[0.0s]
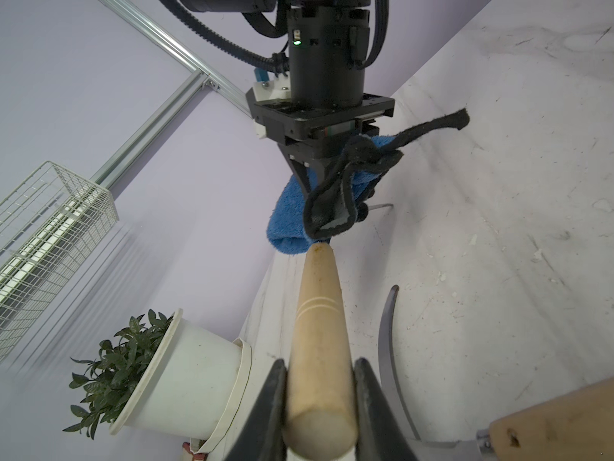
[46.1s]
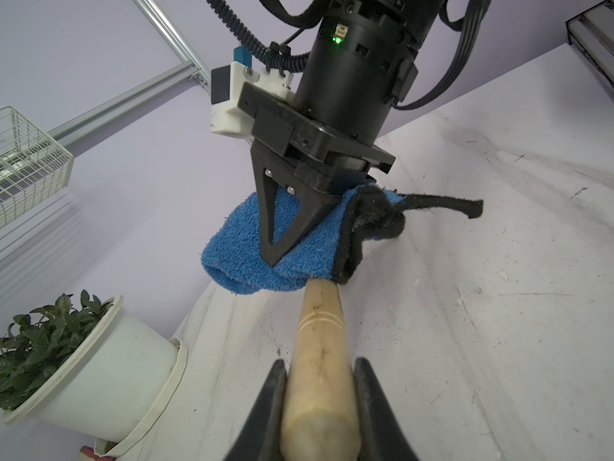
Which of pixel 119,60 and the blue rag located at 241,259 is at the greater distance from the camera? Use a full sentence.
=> Depth comparison of pixel 119,60 and the blue rag located at 241,259: the farther is pixel 119,60.
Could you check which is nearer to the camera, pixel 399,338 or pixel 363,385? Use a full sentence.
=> From the camera's viewpoint, the closer of pixel 399,338 and pixel 363,385 is pixel 363,385.
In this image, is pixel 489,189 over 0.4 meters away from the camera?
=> No
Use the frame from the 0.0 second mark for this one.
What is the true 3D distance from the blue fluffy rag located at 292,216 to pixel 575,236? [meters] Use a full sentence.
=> The blue fluffy rag located at 292,216 and pixel 575,236 are 0.216 meters apart.
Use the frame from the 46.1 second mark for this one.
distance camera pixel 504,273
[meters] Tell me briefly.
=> In camera coordinates, pixel 504,273 has a depth of 0.204 meters.
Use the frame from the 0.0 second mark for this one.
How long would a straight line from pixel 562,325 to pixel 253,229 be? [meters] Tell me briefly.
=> The distance of pixel 562,325 from pixel 253,229 is about 0.637 meters.
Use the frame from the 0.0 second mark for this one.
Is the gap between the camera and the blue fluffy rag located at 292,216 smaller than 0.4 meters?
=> Yes
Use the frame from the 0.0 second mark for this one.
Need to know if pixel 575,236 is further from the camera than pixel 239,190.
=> No
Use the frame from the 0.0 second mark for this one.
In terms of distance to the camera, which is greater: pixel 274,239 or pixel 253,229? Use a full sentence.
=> When pixel 274,239 and pixel 253,229 are compared by camera distance, the farther is pixel 253,229.
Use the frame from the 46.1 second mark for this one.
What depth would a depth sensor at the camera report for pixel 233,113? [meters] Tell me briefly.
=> Measured from the camera, pixel 233,113 is 0.200 meters away.
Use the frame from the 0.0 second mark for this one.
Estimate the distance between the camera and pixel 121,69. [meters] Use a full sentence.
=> The distance between the camera and pixel 121,69 comes out to 0.629 meters.
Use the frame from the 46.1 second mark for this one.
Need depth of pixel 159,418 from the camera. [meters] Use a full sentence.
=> The estimated depth of pixel 159,418 from the camera is 0.392 meters.
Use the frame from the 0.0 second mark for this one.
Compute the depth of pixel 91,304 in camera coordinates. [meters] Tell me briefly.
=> The z-distance from the camera to pixel 91,304 is 0.512 meters.
